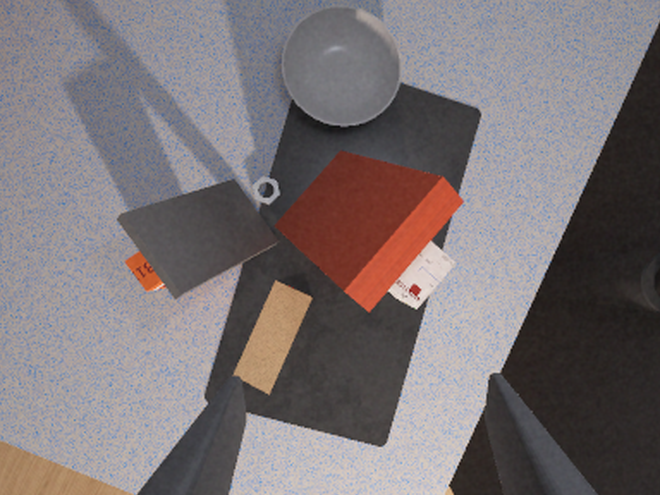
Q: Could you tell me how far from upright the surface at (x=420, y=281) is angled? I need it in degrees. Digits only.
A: 90
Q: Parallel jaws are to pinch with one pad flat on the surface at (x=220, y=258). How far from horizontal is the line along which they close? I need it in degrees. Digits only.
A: 35
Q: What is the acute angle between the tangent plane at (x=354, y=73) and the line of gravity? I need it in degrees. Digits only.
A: 90
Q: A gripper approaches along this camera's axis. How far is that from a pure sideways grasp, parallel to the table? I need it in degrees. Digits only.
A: 88
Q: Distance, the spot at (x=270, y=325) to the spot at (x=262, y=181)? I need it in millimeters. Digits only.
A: 189
